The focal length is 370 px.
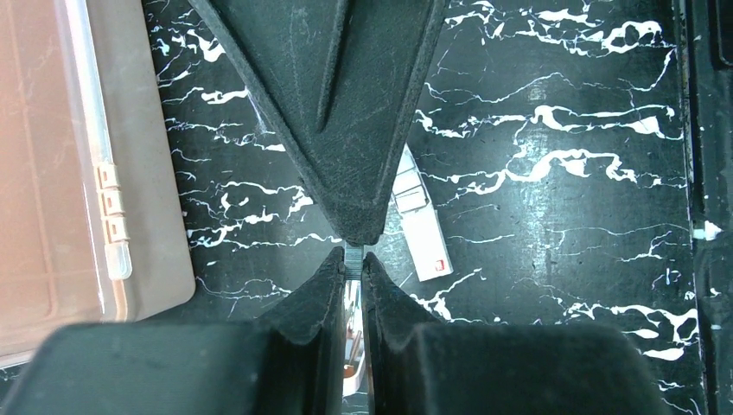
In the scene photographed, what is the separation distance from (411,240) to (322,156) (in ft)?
0.718

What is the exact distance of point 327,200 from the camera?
0.337 ft

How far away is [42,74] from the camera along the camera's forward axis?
0.838 feet

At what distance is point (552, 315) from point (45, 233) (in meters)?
0.366

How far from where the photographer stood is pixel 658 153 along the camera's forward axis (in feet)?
0.964

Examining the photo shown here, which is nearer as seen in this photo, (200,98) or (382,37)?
(382,37)

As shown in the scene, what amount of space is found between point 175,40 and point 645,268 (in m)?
0.490

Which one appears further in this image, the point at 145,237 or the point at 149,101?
the point at 149,101

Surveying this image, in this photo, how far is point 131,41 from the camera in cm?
36.1

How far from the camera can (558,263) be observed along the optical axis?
303 mm

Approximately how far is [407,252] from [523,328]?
298mm

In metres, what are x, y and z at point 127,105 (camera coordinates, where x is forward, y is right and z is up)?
(0.323, -0.203, 0.093)

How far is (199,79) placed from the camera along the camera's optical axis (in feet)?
1.264

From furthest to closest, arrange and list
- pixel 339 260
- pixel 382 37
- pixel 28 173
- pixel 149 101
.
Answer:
1. pixel 149 101
2. pixel 28 173
3. pixel 339 260
4. pixel 382 37

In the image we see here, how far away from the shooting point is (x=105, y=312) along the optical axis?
255 millimetres

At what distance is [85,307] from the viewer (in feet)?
0.801

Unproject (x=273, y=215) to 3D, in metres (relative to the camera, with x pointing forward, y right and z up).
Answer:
(0.357, -0.082, -0.004)
